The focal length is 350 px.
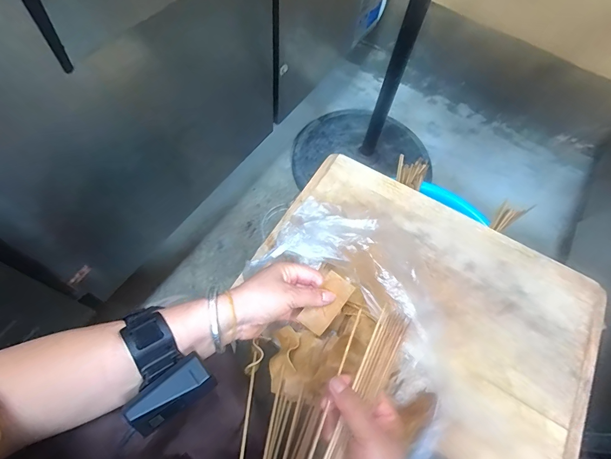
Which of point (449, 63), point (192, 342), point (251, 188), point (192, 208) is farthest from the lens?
point (449, 63)

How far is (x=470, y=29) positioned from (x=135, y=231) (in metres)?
1.171

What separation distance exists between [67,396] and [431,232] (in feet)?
1.656

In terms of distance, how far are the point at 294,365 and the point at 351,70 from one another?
112.5 centimetres

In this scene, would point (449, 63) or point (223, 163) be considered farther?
point (449, 63)

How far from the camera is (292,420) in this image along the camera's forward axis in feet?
1.248

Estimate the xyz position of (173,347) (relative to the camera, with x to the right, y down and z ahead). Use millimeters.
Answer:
(-118, 106, 312)

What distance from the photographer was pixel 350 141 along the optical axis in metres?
1.044

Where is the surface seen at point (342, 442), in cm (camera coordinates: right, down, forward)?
(3.4, 19.4, 31.6)

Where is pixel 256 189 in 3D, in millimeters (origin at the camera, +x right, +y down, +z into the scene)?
(-142, -115, 1004)

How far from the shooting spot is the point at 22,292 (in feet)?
1.565

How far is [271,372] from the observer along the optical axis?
1.347 ft

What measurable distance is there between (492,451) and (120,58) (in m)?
0.664

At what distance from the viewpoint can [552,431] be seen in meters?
0.438

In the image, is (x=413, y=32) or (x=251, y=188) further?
(x=251, y=188)

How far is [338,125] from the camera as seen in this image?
108.9cm

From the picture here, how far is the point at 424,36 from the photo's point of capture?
3.808ft

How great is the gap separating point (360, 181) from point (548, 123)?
2.997 ft

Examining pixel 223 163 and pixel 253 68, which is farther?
pixel 223 163

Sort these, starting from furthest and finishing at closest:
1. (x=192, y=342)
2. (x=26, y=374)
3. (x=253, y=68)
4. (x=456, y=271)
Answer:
1. (x=253, y=68)
2. (x=456, y=271)
3. (x=192, y=342)
4. (x=26, y=374)

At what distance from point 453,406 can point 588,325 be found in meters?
0.246

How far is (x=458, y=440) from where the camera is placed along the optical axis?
0.431 m

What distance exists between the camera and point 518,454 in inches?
16.78
